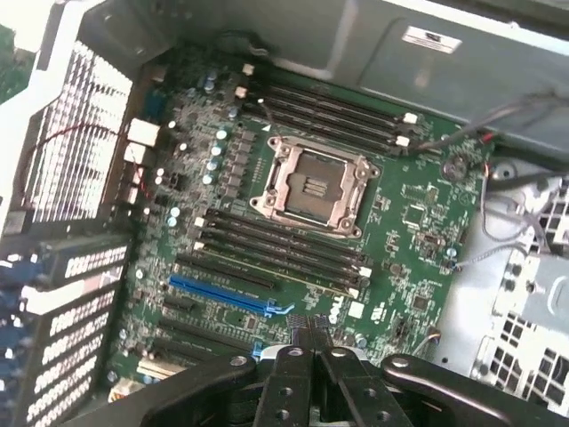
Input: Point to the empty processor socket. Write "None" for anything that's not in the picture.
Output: (311, 189)
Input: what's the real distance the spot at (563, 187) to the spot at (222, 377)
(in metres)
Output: 0.352
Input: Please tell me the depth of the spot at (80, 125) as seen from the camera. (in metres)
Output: 0.228
